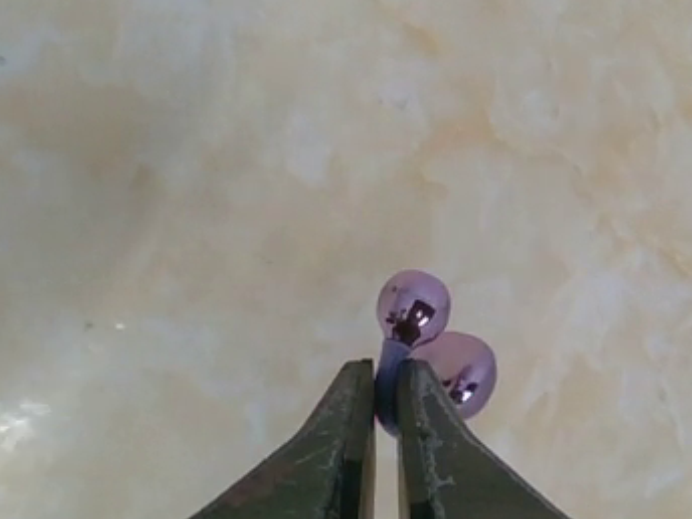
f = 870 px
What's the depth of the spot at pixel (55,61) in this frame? 21.2 cm.
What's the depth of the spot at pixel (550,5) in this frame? 28.6 cm.
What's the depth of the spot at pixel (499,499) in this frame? 8.6 cm.
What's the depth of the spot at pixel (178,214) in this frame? 23.0 cm.
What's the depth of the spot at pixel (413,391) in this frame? 12.3 cm.
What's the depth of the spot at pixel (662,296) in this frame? 32.9 cm.
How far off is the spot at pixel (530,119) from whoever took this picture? 28.7 cm.
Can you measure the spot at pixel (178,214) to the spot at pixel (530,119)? 12.4 cm.
